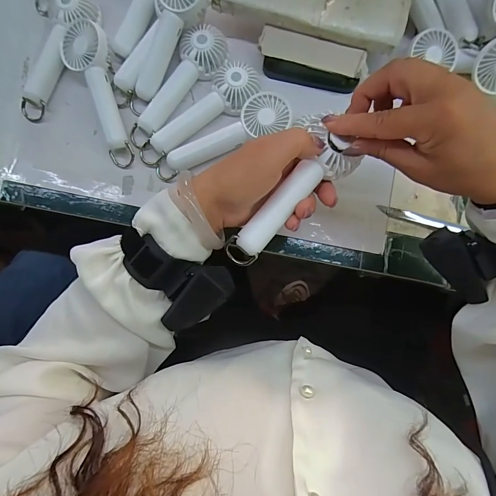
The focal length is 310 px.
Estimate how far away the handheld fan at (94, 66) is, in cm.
35.9
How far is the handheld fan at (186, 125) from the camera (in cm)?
36.2
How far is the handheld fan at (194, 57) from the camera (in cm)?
36.5
